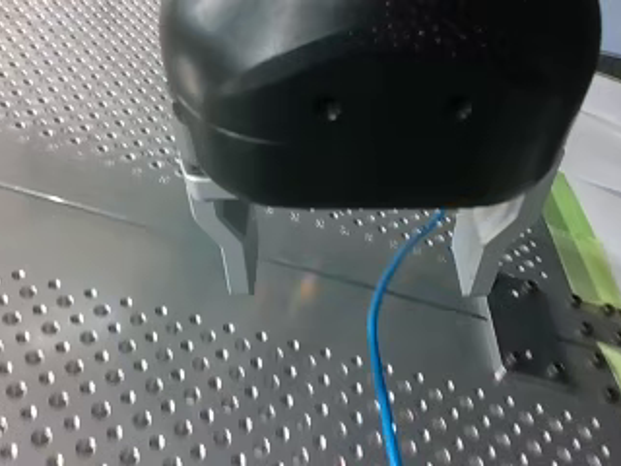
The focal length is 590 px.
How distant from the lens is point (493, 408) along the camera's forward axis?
35.8cm

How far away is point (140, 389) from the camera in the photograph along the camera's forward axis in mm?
299

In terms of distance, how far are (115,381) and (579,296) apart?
0.365 meters

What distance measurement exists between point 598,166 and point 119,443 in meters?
0.639

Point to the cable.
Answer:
[375,329]

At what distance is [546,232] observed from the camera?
541 mm

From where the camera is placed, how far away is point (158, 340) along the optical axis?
32.5cm

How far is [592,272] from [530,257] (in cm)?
6.0

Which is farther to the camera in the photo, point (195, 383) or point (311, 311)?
point (311, 311)

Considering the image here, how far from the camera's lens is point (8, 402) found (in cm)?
27.4

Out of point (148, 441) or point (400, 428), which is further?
point (400, 428)

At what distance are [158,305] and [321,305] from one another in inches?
4.08

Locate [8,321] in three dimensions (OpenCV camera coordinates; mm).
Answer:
(-157, 46, 308)

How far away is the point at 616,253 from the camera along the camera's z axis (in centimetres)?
54.8

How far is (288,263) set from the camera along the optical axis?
40.6 centimetres

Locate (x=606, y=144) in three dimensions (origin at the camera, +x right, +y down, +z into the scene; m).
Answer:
(0.392, -0.117, 0.786)

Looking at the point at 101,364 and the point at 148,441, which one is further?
the point at 101,364

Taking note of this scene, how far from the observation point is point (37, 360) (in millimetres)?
297
